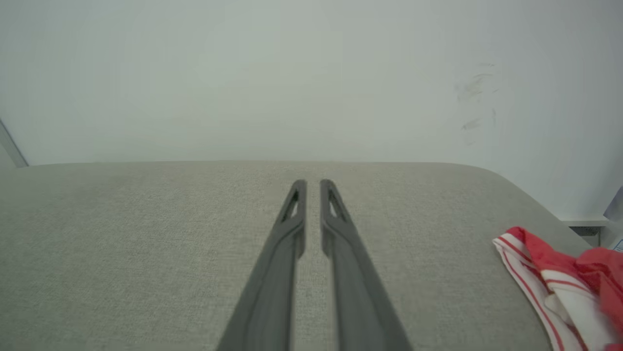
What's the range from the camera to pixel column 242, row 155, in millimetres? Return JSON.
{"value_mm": 682}
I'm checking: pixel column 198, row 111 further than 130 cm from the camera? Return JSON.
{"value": false}
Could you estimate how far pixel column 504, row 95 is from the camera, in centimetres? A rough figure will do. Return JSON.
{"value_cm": 56}
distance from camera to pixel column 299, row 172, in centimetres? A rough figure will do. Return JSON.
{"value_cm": 42}
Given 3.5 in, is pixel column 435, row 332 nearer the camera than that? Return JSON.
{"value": false}
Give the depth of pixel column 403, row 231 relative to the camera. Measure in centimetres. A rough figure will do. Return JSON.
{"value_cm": 28}
